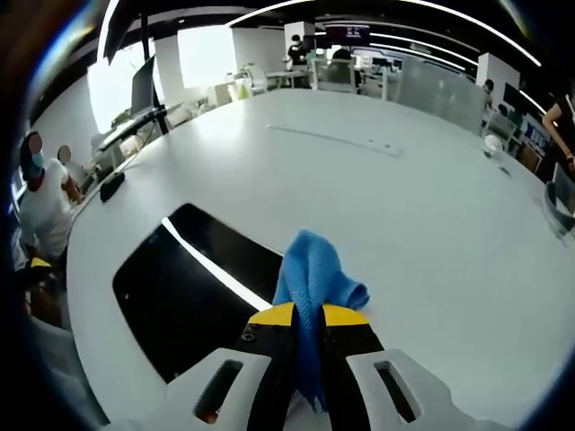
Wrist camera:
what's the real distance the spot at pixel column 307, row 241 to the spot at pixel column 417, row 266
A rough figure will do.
I get 11cm.

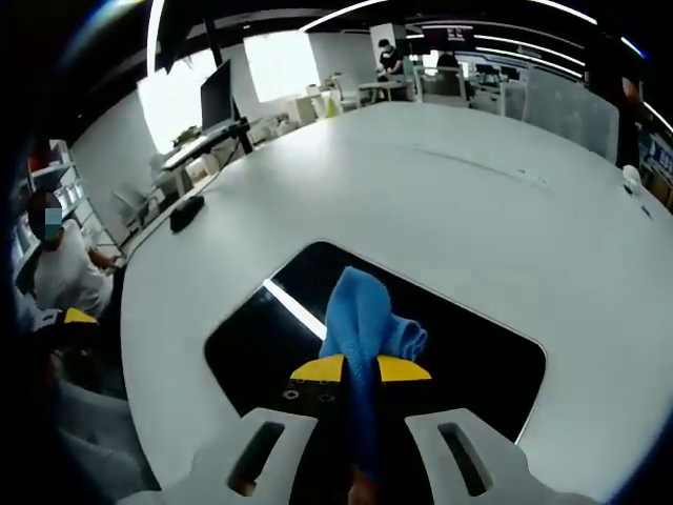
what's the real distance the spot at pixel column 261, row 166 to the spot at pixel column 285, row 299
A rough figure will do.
I get 39cm.

